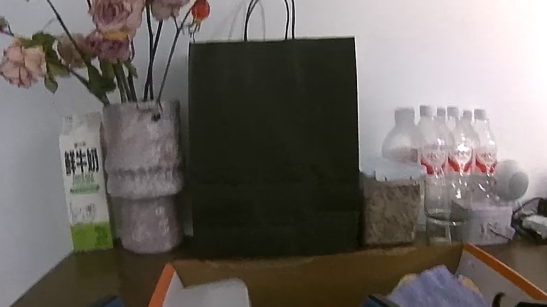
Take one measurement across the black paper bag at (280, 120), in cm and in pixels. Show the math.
Physical size ≈ 25.4 cm
Edge pixels: (188, 125), (358, 117)
Size in the image = √((358 - 188)² + (125 - 117)²) = 170 px
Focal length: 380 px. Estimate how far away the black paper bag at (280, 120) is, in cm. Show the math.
Distance = focal length × physical size / size in the image = 380 × 25.4 / 170 = 56.8 cm
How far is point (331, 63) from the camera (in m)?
0.514
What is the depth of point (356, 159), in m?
0.541
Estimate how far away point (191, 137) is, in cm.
55.4
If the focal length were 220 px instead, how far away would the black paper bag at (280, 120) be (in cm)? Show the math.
Distance = focal length × physical size / size in the image = 220 × 25.4 / 170 = 32.9 cm
